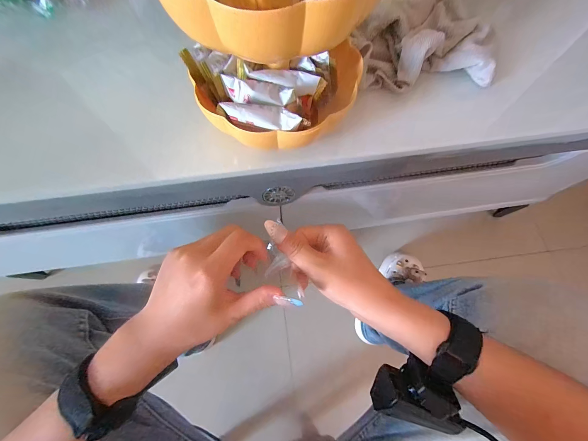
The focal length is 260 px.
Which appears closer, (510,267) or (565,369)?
(565,369)

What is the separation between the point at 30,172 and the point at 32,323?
1141 millimetres

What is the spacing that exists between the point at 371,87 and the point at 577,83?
0.61m

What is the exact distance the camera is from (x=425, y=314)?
207 millimetres

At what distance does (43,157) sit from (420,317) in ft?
4.71

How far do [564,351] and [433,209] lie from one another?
55.5cm

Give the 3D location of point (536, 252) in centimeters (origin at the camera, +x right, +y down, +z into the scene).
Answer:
(72.5, 9.5, 77.8)

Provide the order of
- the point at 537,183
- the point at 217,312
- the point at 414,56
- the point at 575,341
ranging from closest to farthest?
the point at 217,312, the point at 575,341, the point at 414,56, the point at 537,183

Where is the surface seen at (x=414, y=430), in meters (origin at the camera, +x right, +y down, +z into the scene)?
(0.129, 0.225, 0.278)

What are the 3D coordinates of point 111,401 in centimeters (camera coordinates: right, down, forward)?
(-13.5, 13.3, 19.2)

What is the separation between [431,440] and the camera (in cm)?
26.4

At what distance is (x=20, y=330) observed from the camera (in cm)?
25.3

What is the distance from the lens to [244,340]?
685 mm

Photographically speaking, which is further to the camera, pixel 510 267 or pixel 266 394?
pixel 510 267

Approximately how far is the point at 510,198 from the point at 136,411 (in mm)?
826

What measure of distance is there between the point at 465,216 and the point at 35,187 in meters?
1.65

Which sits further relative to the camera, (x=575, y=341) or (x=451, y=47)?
(x=451, y=47)

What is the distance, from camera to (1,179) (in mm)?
946

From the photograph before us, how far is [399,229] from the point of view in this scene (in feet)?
2.92

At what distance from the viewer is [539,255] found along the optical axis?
2.589ft

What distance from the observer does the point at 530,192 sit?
61.2 cm

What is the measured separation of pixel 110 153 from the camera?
1.30m

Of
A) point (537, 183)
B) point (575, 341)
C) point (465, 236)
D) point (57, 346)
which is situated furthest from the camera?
point (465, 236)
